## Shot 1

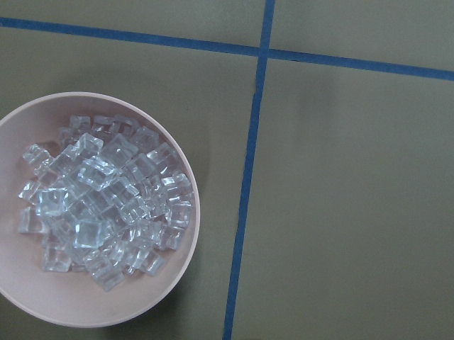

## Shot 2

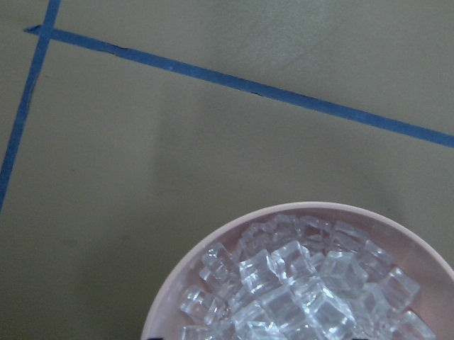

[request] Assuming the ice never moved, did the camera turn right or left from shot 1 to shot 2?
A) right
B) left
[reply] B)
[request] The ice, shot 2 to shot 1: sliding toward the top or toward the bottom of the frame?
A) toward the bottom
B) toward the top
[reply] B)
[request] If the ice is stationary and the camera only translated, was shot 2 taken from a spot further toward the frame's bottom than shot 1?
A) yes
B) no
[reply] B)
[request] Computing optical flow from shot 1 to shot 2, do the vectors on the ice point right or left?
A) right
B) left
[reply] A)
